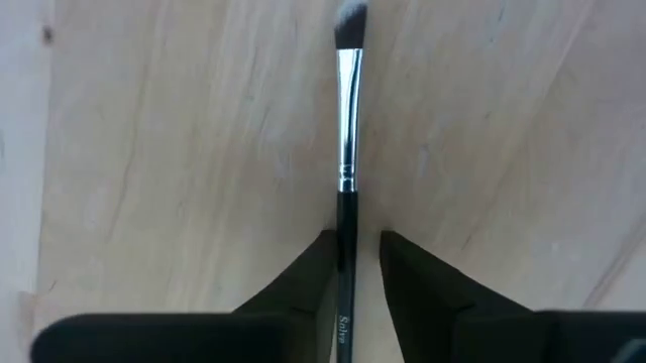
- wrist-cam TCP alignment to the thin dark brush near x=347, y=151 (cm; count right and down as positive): (-0.5, -3.6)
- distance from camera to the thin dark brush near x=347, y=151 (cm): 7.6
